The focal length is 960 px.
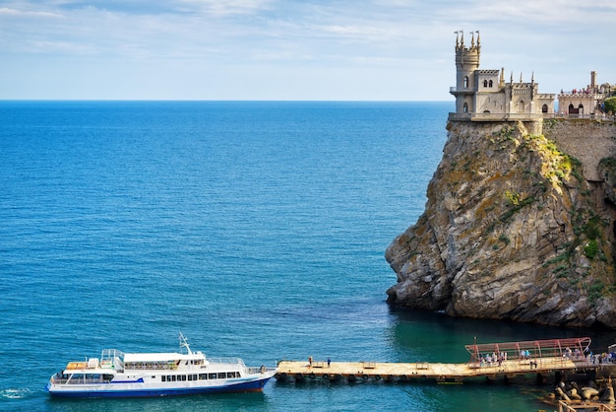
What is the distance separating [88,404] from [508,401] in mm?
34189

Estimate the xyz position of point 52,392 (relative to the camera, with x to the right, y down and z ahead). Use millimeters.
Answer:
(-20613, 15052, 77875)

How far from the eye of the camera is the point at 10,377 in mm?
79875

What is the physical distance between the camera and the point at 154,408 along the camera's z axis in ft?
254

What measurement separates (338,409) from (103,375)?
19.8 metres

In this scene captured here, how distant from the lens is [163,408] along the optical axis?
254 feet

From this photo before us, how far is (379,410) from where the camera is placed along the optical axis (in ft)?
250

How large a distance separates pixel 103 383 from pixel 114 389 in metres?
1.02

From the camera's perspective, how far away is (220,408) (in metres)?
78.3

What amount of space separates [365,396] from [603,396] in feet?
63.2

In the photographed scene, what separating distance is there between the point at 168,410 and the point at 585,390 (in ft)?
111

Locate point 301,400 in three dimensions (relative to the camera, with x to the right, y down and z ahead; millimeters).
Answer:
(-523, 15877, 78812)

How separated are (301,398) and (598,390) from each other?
970 inches

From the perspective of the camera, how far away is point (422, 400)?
78.9 meters

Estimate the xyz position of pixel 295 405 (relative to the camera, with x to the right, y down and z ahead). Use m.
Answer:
(-0.99, 16.07, 77.81)

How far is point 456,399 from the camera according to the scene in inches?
3137

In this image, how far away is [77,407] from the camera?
253ft

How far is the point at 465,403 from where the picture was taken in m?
78.9
